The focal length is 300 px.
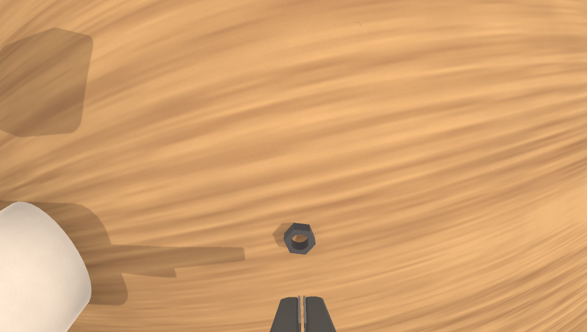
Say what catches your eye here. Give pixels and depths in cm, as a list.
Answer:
- nut [299, 245]: 13.7 cm

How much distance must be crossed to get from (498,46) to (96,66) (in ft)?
0.632

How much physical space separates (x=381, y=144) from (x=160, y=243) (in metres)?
0.120

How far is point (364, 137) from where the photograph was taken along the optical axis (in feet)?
0.411

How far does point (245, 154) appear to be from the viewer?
0.417 ft

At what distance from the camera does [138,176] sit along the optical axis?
0.130m

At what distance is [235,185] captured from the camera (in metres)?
0.131

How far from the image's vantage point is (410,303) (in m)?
0.155

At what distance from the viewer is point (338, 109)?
122 mm

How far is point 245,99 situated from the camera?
120 mm

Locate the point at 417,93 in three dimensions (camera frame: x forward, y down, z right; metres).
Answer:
(0.119, -0.032, 0.054)

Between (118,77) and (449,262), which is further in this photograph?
(449,262)

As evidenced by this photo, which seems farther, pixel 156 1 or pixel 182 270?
pixel 182 270

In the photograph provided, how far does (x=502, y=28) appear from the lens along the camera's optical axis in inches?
4.28

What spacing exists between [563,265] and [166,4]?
30.7 centimetres

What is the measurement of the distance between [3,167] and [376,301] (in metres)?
0.250

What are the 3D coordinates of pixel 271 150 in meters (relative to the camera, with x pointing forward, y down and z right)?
(0.127, -0.007, -0.009)
